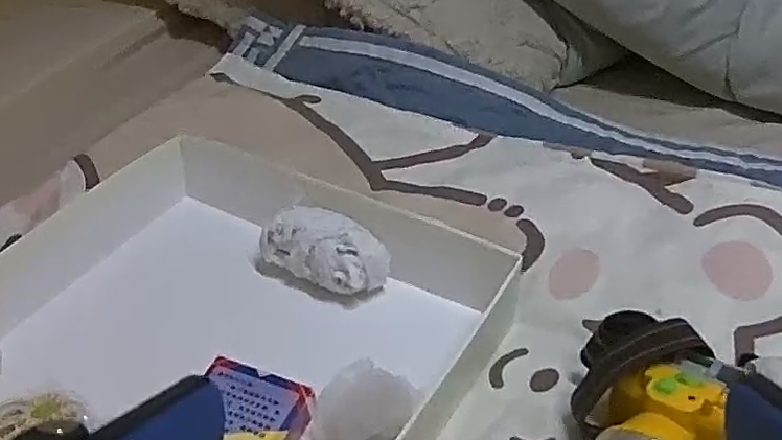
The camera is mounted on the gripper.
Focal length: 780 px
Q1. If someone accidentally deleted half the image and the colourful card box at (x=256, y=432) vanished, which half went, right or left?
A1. Left

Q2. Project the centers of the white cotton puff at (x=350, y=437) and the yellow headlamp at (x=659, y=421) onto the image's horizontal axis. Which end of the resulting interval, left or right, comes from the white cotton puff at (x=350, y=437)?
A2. Left

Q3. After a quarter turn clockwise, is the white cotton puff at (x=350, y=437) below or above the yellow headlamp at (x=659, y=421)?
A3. Above

